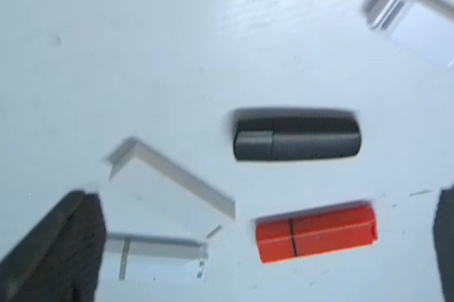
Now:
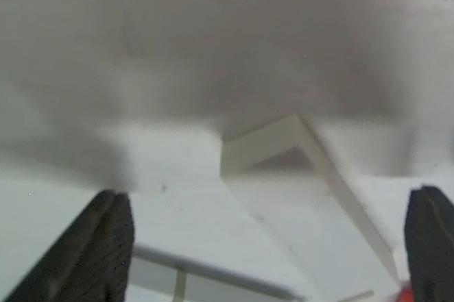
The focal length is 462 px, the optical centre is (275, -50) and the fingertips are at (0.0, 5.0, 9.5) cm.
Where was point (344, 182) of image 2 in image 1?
[181, 168]
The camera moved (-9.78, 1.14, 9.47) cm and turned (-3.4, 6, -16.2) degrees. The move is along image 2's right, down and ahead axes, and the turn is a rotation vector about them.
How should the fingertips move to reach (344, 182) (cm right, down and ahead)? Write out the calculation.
In image 1: (181, 168)
Lens distortion: small
Without the rotation = (181, 168) rotated by (3.4, -6, 16.2) degrees = (78, 101)
Disparity in x = 78 − 344 = -266 px
Pixels from centre = 78 − 275 = -197 px
Depth = (focal length × move right − pixels from centre × move ahead) ÷ disparity = (462 × (-9.78) − (-197) × 9.47) ÷ (-266) = (-4518.36 − (-1865.59)) ÷ (-266) = -2652.77 ÷ (-266) = 10.0 cm
Right of the camera ≈ 1.5 cm
Down from the camera ≈ 4.7 cm
Offset = (right, down, depth) − fingertips = (1.5, 4.7, 10.0) − (0.0, 5.0, 9.5) = (1.5, -0.3, 0.5) cm
Between the fingers? maybe
